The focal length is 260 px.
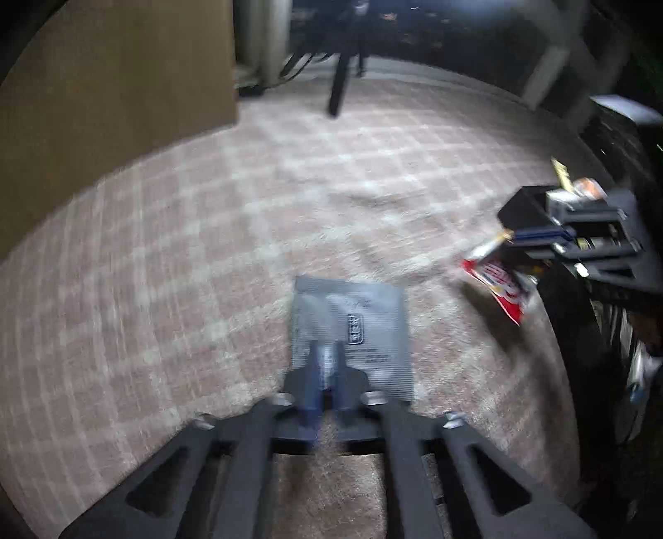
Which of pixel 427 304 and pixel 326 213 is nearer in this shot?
pixel 427 304

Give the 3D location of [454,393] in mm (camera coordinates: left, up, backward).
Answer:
(-85, -77, -147)

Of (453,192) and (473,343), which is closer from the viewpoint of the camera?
(473,343)

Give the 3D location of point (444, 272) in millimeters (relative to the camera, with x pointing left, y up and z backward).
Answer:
(-89, 6, -184)

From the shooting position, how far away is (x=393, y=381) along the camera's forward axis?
0.140 meters

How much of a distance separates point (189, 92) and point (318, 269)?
21.8 cm

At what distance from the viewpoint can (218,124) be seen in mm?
216

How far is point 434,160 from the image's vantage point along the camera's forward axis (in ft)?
0.798

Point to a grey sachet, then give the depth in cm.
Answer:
[352, 328], 15.0 cm

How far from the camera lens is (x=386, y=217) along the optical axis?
197mm

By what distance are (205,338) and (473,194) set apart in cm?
27.7

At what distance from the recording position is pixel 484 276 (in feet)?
0.544

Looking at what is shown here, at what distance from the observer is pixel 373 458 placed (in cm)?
12.5

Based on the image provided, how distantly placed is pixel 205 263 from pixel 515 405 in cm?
25.9

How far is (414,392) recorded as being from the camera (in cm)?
14.4

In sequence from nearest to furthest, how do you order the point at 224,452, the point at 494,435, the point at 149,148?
the point at 224,452
the point at 494,435
the point at 149,148

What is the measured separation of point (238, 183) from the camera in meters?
0.193

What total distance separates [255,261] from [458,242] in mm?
164
